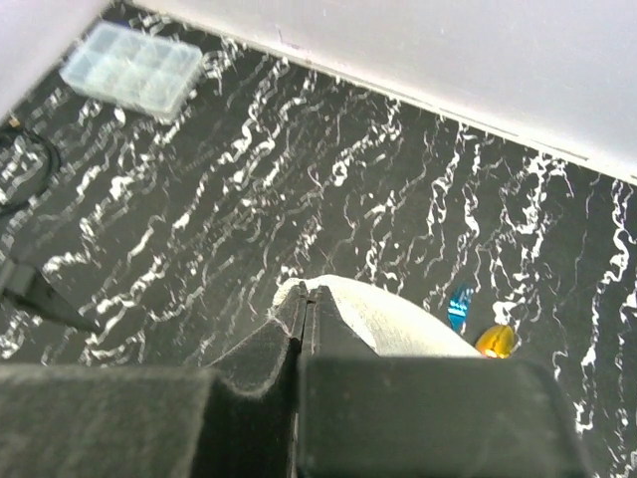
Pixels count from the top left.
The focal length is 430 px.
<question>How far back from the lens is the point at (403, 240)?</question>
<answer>about 0.637m</answer>
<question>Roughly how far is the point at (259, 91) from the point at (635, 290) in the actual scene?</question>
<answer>about 0.666m</answer>
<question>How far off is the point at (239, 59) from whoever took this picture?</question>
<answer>about 0.785m</answer>
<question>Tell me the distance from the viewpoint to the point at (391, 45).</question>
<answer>about 0.691m</answer>
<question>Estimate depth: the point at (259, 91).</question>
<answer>about 0.755m</answer>
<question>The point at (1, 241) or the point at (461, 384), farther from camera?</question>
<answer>the point at (1, 241)</answer>
